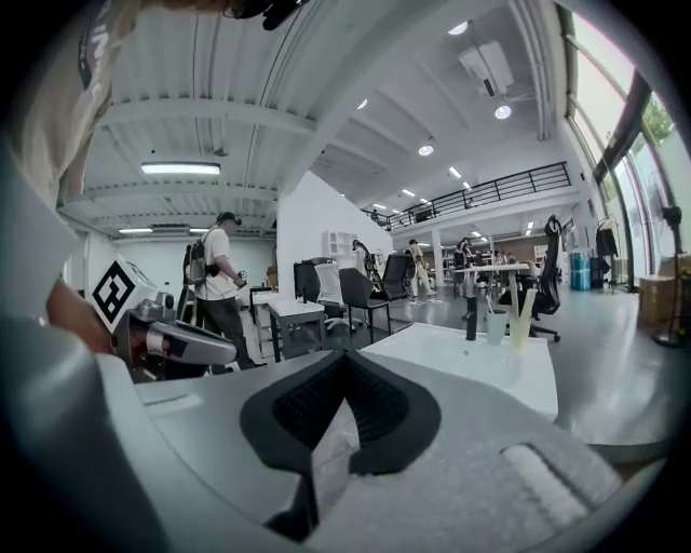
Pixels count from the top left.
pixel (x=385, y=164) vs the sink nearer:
sink
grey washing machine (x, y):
not in the image
